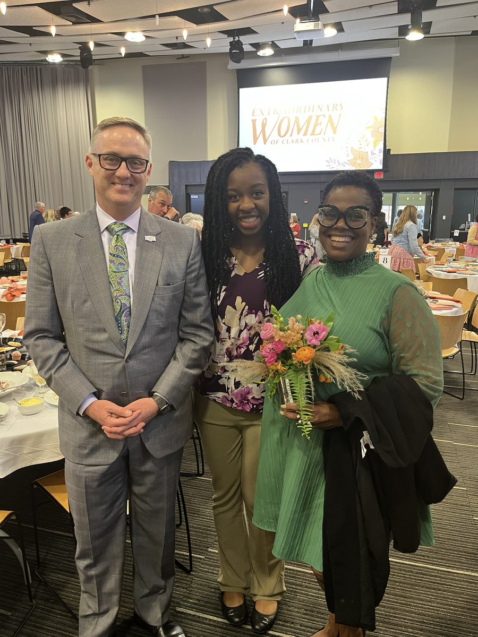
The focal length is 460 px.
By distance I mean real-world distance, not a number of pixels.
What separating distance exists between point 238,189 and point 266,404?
2.60 feet

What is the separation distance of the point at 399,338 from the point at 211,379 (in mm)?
757

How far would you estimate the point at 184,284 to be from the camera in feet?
5.48

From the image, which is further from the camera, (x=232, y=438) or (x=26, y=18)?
(x=26, y=18)

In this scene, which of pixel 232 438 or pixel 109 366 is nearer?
pixel 109 366

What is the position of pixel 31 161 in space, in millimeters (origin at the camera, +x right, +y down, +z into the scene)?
(-6351, -4810, 14195)

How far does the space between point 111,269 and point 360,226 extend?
843 mm

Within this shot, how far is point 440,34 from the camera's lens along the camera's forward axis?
11.5m

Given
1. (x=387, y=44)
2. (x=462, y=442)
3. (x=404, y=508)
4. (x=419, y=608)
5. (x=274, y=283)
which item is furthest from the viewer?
(x=387, y=44)

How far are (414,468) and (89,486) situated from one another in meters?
1.08

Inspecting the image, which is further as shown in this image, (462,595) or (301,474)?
(462,595)

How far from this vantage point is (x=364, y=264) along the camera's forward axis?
4.88ft

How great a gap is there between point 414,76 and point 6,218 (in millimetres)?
12449

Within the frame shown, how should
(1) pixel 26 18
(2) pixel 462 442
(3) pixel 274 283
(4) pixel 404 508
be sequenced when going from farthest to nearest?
(1) pixel 26 18 > (2) pixel 462 442 > (3) pixel 274 283 > (4) pixel 404 508

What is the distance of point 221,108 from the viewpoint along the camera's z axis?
13.4 m

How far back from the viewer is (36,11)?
8766 mm

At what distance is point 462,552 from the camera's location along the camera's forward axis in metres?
2.48

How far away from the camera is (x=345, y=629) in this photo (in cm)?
166

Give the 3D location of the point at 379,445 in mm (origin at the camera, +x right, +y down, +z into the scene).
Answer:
(391, 352, 1292)

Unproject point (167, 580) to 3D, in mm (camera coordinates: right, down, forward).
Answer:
(-291, 1063, 1881)

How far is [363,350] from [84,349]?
2.98 feet

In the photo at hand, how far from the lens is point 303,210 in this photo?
1305 centimetres

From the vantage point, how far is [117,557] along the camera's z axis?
5.78 feet
